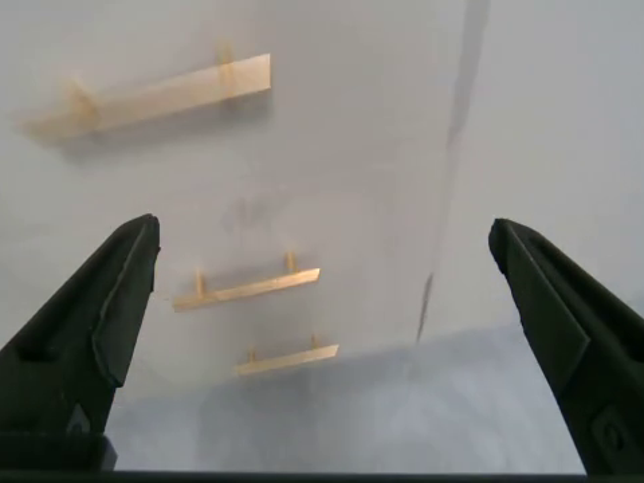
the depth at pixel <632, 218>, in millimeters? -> Estimated at 581mm.
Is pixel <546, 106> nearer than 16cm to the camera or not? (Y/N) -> N
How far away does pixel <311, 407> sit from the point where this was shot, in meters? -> Roughly 0.817m from the viewpoint.
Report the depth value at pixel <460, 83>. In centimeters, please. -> That's 34.7cm.
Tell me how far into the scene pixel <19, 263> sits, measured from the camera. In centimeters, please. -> Estimated at 39.8cm.
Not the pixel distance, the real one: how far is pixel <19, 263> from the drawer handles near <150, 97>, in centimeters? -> About 23.3cm apart.
